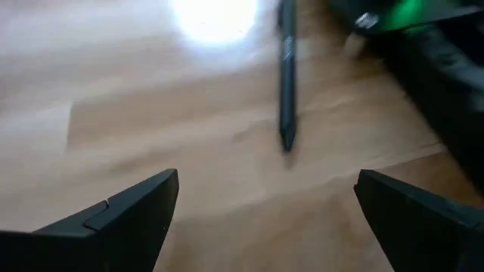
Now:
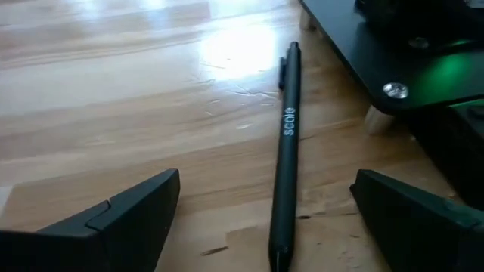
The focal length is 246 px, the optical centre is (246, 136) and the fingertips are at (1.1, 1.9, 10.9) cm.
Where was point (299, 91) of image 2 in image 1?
[294, 24]
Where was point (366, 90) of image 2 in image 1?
[346, 20]
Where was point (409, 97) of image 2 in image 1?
[378, 23]
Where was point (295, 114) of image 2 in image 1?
[291, 45]
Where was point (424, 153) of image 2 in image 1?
[388, 70]
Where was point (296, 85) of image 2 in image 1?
[292, 20]
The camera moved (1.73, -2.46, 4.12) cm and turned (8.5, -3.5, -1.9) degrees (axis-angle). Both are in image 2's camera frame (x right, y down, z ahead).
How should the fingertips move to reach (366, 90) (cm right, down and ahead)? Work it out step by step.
Same point in image 1: (346, 20)
Lens distortion: small
With the camera's turn undone = (346, 20) rotated by (-8.5, 3.5, 1.9) degrees = (361, 63)
Disparity in y = 63 - 90 = -27 px
Pixels from centre = 63 - 136 = -73 px
Depth = (focal length * move down - pixels from centre * move ahead) / disparity = (246 * (-2.46) - (-73) * 4.12) / (-27) = (-605.16 - (-300.76)) / (-27) = -304.4 / (-27) = 11.3 cm
Right of the camera = (x - centre x) * depth / focal length = (366 - 246) * 11.3 / 246 = 5.5 cm
Down from the camera = (y - centre y) * depth / focal length = (90 - 136) * 11.3 / 246 = -2.1 cm
Offset = (right, down, depth) - fingertips = (5.5, -2.1, 11.3) - (1.1, 1.9, 10.9) = (4.4, -4.0, 0.4) cm
Between the fingers? no
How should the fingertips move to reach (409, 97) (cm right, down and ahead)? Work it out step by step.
Same point in image 1: (378, 23)
Lens distortion: small
With the camera's turn undone = (378, 23) rotated by (-8.5, 3.5, 1.9) degrees = (393, 66)
Disparity in y = 66 - 97 = -31 px
Pixels from centre = 66 - 136 = -70 px
Depth = (focal length * move down - pixels from centre * move ahead) / disparity = (246 * (-2.46) - (-70) * 4.12) / (-31) = (-605.16 - (-288.4)) / (-31) = -316.76 / (-31) = 10.2 cm
Right of the camera = (x - centre x) * depth / focal length = (409 - 246) * 10.2 / 246 = 6.8 cm
Down from the camera = (y - centre y) * depth / focal length = (97 - 136) * 10.2 / 246 = -1.6 cm
Offset = (right, down, depth) - fingertips = (6.8, -1.6, 10.2) - (1.1, 1.9, 10.9) = (5.7, -3.5, -0.7) cm
Between the fingers? no
